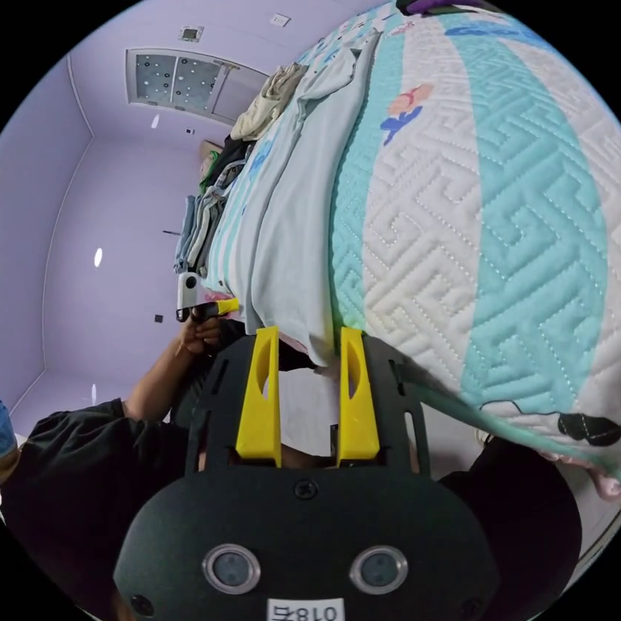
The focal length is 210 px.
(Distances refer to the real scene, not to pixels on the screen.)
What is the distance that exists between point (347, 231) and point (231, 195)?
2.654ft

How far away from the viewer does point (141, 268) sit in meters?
2.215

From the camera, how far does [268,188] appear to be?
304mm

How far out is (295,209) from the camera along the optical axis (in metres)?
0.214

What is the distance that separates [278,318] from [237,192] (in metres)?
0.636

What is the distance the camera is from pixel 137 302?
7.389 feet

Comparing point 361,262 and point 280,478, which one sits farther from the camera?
point 361,262

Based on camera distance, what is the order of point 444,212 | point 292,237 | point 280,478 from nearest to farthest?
point 280,478 → point 444,212 → point 292,237

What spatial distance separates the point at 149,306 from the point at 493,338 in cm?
323.3

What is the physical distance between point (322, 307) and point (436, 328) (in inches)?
3.94

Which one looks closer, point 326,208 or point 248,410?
point 248,410

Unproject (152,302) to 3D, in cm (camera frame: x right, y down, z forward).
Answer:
(-216.3, -16.0, 236.0)

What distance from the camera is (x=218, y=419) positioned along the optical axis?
64mm

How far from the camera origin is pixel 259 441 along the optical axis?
2.26 inches

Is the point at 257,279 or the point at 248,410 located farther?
the point at 257,279

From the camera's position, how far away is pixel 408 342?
12.4 centimetres

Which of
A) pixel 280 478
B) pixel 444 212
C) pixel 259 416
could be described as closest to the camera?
pixel 280 478

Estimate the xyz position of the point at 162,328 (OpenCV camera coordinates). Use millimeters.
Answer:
(-2084, 203, 2477)

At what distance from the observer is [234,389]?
0.076 metres

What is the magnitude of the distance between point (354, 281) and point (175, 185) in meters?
3.268

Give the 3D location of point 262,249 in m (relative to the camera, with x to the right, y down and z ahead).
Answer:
(-0.062, -0.081, 0.263)

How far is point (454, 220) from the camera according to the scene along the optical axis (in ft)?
0.283

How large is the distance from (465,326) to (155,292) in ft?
10.414
